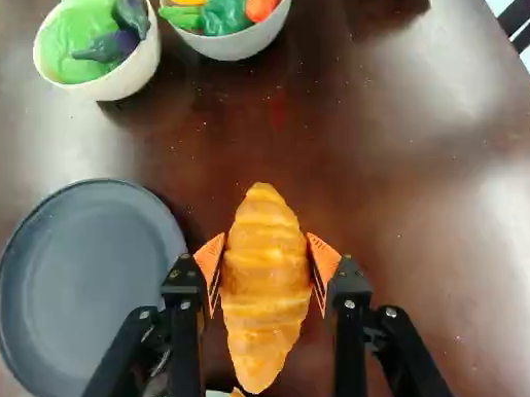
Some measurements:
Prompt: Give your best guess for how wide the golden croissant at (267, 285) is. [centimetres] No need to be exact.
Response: 6 centimetres.

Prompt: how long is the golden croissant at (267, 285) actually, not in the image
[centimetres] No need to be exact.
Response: 14 centimetres.

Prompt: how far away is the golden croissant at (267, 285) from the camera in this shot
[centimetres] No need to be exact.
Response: 16 centimetres.

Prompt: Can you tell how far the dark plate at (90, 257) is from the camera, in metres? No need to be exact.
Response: 0.30 metres.

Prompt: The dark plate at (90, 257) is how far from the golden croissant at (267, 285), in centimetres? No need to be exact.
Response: 26 centimetres.

